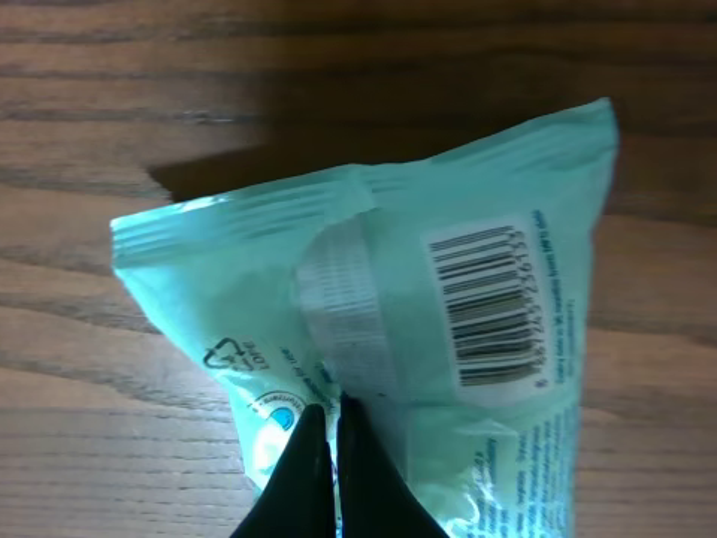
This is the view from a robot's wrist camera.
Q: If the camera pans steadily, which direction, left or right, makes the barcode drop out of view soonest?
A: Left
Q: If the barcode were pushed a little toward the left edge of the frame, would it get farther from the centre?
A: No
